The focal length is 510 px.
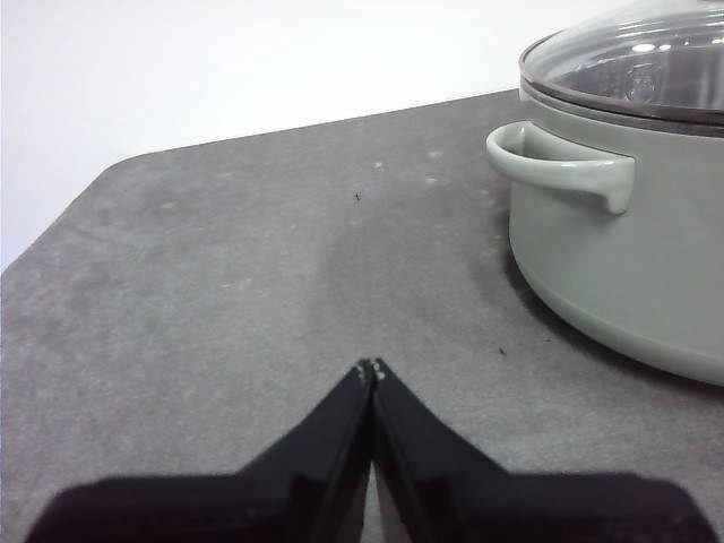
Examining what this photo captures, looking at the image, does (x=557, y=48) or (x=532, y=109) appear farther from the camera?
(x=557, y=48)

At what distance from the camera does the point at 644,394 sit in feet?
0.856

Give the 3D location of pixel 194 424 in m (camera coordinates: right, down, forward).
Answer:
(-0.099, 0.086, 0.290)

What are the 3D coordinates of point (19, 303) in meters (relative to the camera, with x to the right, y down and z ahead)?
(-0.297, 0.027, 0.437)

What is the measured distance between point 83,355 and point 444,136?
0.450 metres

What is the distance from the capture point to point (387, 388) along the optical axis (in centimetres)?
11.1

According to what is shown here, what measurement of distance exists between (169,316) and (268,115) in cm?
44.7

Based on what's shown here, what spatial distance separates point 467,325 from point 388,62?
1.729 feet

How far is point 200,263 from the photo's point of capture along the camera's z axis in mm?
448

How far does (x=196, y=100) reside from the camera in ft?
2.361

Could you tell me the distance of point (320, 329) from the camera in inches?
13.59

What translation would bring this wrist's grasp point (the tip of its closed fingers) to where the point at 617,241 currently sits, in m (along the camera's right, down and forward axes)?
(0.111, -0.041, 0.099)

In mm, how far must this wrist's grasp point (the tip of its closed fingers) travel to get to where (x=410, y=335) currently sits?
196

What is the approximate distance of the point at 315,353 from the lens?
1.066ft

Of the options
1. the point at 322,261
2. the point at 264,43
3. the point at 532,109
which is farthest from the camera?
the point at 264,43

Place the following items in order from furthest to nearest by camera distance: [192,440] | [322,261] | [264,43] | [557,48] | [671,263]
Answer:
[264,43] → [322,261] → [557,48] → [192,440] → [671,263]

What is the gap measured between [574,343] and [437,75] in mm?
560

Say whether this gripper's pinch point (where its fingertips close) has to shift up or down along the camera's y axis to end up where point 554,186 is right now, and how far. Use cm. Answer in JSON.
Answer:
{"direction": "up", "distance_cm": 6.3}

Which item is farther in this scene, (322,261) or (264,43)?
(264,43)

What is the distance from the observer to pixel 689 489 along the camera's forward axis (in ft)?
0.711

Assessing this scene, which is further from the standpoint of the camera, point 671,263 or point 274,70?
point 274,70

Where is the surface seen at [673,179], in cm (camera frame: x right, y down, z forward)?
(11.8, -3.6, 20.1)

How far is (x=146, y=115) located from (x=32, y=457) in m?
0.552

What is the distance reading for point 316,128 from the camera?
742mm

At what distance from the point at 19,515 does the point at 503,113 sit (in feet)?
2.027

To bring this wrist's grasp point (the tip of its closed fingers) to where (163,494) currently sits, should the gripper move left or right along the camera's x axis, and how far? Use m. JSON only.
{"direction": "left", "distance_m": 0.022}

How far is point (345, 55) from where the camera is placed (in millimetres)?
721
